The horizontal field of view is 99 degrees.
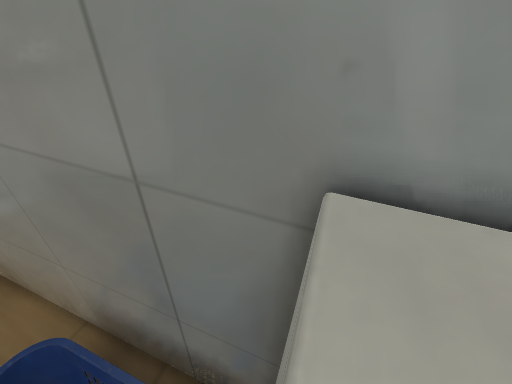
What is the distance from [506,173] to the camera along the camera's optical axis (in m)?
0.158

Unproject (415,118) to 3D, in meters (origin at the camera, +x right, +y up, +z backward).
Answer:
(0.116, 0.054, -0.161)

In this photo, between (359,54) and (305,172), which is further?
(305,172)

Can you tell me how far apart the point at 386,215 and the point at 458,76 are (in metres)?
0.100

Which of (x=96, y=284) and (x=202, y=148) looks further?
(x=96, y=284)

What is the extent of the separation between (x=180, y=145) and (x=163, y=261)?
9.95 inches

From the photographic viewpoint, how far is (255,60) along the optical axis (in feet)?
0.587

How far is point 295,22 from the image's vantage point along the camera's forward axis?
0.516 feet

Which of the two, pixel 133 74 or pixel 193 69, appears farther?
pixel 133 74

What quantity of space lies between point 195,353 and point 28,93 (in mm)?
675

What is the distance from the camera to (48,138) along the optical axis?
338 mm

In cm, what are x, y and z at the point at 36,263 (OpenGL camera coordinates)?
(-71.6, -23.3, -72.0)

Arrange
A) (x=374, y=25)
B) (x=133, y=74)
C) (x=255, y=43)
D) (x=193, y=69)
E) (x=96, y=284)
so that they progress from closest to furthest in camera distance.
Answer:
(x=374, y=25) < (x=255, y=43) < (x=193, y=69) < (x=133, y=74) < (x=96, y=284)

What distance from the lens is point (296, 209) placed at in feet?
0.788

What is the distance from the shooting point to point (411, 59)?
0.477 ft

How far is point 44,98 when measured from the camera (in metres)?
0.294

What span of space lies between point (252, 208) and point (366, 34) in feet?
0.612

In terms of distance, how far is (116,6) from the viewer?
0.197 metres

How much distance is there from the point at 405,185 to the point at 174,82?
0.231m

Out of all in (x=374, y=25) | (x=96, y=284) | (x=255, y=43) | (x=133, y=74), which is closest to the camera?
(x=374, y=25)

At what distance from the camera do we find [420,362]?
8.7 cm

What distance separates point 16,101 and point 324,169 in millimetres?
439

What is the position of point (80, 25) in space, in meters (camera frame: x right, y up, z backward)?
(-0.175, 0.166, -0.219)
